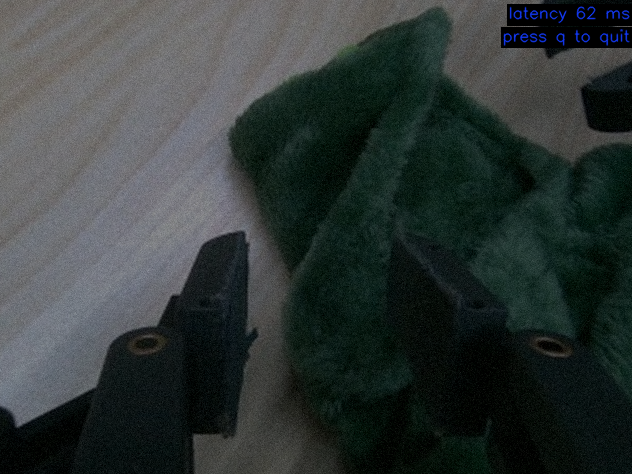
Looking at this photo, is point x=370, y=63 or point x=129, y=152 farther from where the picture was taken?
point x=129, y=152
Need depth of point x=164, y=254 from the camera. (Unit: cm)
about 14.5 centimetres
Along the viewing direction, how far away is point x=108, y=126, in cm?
about 16.0 centimetres
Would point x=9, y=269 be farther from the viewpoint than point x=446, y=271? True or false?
true
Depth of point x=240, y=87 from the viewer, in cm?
about 18.0 centimetres
